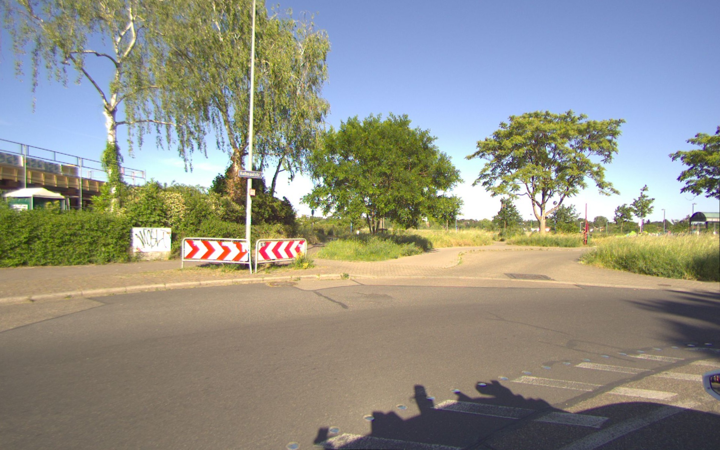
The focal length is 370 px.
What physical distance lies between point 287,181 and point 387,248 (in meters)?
6.08

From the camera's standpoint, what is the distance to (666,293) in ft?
29.1

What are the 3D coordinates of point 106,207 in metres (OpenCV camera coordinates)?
(-8.84, -0.68, 12.75)

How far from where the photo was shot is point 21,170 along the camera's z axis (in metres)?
17.6

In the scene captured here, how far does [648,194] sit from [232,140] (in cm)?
3626

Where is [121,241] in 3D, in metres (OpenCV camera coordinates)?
(-7.84, 0.42, 12.01)

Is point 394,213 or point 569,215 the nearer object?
point 394,213

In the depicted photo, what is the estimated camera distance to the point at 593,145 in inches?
1187

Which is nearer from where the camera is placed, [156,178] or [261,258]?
[261,258]

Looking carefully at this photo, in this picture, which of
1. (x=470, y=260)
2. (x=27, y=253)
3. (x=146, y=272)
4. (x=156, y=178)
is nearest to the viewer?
(x=146, y=272)

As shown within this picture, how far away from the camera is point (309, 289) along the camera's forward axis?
800 cm

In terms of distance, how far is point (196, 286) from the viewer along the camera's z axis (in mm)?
8315

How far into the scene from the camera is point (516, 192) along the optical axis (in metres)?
33.8

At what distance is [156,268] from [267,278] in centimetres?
311

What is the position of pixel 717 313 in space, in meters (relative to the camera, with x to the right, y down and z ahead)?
(6.40, 1.49, 6.66)

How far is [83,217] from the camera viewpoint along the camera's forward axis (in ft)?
37.1

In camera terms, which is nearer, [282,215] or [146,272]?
[146,272]

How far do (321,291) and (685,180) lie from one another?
4521 cm

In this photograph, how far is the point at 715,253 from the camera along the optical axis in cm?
1277

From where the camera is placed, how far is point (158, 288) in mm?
7928

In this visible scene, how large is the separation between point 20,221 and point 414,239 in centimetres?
1635

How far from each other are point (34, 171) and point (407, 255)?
18.6 meters

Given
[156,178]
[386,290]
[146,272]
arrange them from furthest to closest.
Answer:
[156,178] > [146,272] > [386,290]
